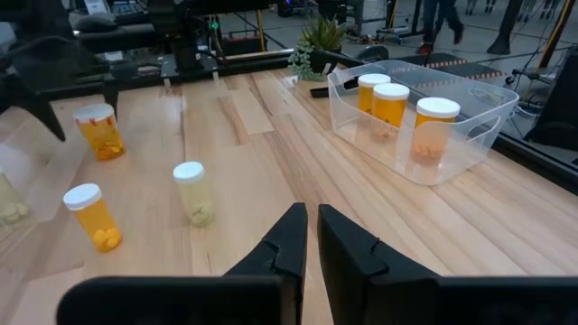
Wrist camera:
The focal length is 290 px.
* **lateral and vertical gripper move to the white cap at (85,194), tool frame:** 7 in left, 2 in down
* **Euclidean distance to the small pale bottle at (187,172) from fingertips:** 7 in
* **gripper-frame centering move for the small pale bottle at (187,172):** 4 in left, 2 in down
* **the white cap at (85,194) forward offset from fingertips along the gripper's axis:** 5 in
